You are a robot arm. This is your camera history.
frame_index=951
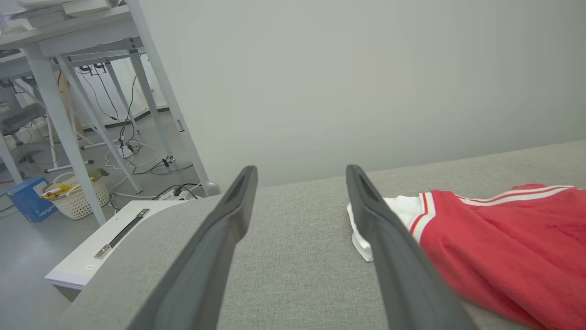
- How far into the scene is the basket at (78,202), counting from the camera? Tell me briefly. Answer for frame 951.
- Somewhere near 105.1 cm.
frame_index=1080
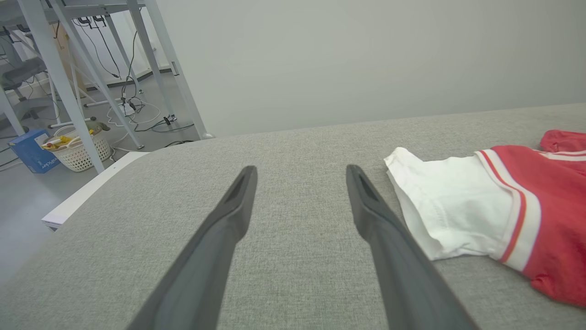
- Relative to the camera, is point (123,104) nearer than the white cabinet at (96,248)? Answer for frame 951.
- No
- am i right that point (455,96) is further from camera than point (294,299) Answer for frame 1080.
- Yes
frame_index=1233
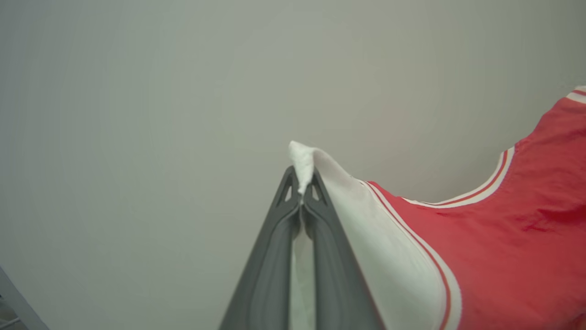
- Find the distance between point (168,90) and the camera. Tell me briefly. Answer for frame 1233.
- Around 30.5 cm.
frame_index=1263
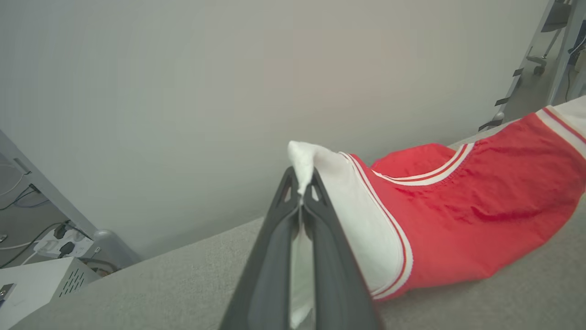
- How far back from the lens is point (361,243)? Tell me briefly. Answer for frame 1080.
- 18.4 cm, roughly.
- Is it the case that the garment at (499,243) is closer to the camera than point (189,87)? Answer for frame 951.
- Yes
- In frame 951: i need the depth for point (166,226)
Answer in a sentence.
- That's 38.3 cm.
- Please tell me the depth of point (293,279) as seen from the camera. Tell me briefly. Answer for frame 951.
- 24.8 cm or so.
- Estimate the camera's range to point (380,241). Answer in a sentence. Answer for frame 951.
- It's roughly 7.1 cm from the lens.
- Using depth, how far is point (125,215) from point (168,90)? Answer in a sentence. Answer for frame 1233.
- My estimate is 18.4 cm.
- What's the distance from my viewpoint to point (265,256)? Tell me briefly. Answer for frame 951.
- 28.2 cm or so.
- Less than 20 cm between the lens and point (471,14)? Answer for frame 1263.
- No
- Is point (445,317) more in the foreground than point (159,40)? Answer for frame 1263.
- Yes
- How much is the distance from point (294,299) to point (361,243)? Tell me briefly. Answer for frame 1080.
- approx 6.9 cm
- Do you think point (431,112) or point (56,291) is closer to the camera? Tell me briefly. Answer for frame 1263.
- Point (56,291).
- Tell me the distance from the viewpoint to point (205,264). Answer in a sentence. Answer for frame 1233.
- The camera is 33.1 cm from point (205,264).
